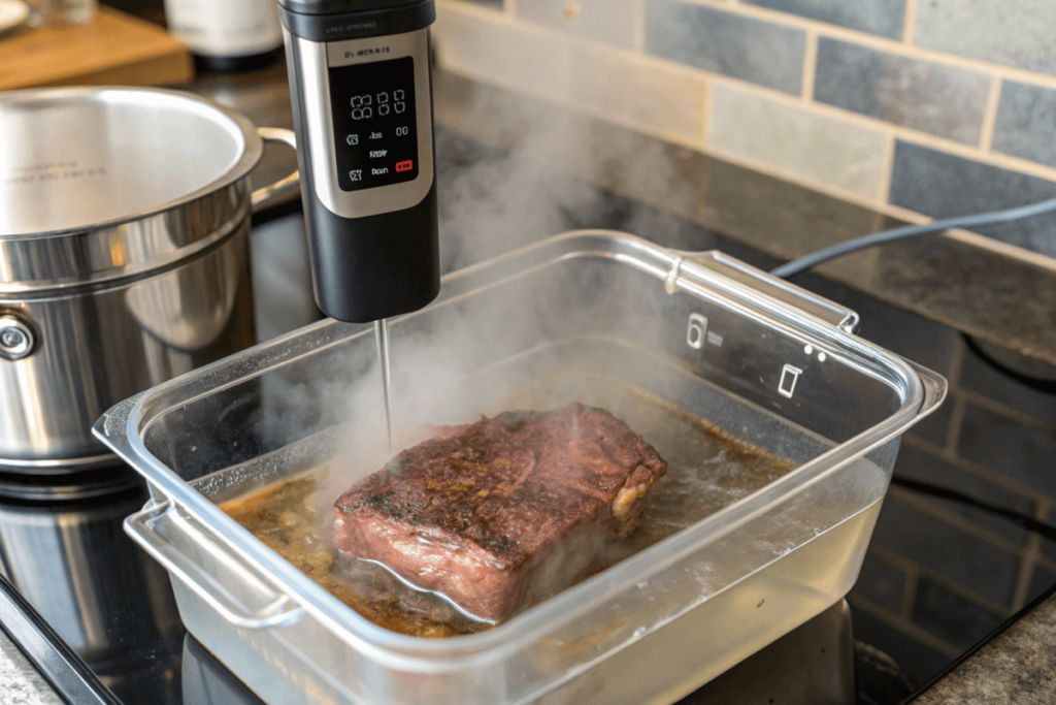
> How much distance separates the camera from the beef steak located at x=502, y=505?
70.1cm
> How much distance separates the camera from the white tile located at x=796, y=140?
106.4cm
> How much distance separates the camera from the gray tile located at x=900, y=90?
98.3cm
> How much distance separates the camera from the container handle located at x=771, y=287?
78.5cm
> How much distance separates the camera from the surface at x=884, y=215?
103.4cm
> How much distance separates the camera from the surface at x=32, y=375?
74.9cm
